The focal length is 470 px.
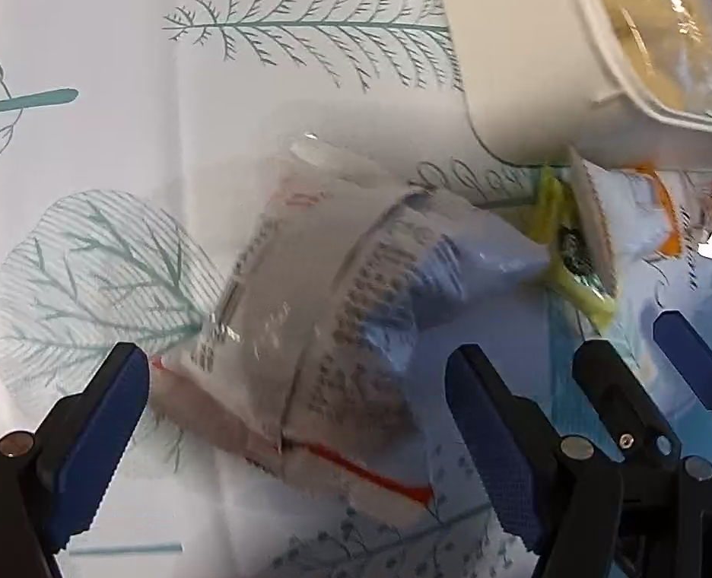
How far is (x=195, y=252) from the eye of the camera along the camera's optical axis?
0.145 metres

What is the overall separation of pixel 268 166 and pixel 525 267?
3.51 inches

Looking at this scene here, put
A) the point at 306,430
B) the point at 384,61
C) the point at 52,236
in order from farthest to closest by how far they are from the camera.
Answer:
the point at 384,61 → the point at 52,236 → the point at 306,430

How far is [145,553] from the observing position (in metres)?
0.137

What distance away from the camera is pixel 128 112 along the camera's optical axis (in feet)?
0.449

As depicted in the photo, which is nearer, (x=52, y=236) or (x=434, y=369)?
(x=52, y=236)

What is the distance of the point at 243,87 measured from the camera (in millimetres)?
150

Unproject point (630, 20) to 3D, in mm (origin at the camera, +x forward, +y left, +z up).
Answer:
(139, -113, 99)

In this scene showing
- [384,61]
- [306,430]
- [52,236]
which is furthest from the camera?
[384,61]

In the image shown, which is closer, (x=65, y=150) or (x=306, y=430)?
(x=306, y=430)

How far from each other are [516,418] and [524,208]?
0.399ft

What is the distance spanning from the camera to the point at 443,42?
0.178 metres

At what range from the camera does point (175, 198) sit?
0.142m

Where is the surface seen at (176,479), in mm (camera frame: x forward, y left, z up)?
(142, 58, -66)

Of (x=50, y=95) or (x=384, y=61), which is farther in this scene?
(x=384, y=61)

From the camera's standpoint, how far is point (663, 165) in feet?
0.648

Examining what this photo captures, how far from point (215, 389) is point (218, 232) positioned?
0.191ft

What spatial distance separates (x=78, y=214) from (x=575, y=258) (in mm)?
183

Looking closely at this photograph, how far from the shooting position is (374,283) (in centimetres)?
10.2

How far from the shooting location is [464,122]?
0.179 meters

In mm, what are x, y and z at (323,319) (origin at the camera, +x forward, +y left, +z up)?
(101, 7, -6)

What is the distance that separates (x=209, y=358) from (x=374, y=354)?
0.040 m

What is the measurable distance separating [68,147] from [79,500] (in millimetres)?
116
